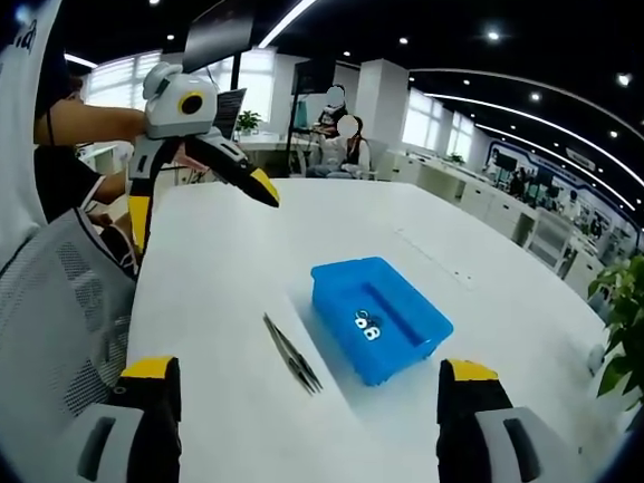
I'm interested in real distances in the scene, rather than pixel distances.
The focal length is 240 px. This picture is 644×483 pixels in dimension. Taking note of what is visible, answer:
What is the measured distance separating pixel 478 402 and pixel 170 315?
0.323m

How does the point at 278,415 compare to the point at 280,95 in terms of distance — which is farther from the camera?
the point at 280,95

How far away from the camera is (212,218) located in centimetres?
51.6

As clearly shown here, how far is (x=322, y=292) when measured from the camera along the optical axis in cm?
28.8

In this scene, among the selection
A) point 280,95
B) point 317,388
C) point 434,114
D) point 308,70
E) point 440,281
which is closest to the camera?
point 317,388

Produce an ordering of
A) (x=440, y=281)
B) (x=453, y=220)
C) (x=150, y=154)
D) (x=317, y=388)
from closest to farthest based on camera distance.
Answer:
(x=150, y=154)
(x=317, y=388)
(x=440, y=281)
(x=453, y=220)

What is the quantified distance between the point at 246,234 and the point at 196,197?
0.293 metres

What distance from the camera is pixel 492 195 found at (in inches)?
79.90

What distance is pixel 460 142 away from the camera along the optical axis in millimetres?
5247

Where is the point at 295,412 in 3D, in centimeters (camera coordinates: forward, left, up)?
(18.0, 2.4, -16.2)

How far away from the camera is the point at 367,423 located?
0.177 metres

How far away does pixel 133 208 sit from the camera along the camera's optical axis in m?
0.161

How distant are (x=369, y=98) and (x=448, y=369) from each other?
15.424ft

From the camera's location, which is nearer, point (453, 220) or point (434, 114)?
point (453, 220)

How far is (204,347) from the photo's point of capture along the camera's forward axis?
225mm

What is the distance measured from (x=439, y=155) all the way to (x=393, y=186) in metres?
5.393

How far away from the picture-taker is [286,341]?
0.257m

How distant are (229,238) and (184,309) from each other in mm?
205

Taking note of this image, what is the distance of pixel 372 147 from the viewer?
7.821 ft

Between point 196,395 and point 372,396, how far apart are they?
0.594 feet

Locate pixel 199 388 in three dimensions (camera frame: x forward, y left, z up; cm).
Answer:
(17.8, 12.2, -14.6)

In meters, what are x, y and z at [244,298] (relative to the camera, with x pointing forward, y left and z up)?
(0.309, 0.107, -0.078)

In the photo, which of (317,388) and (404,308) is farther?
(404,308)
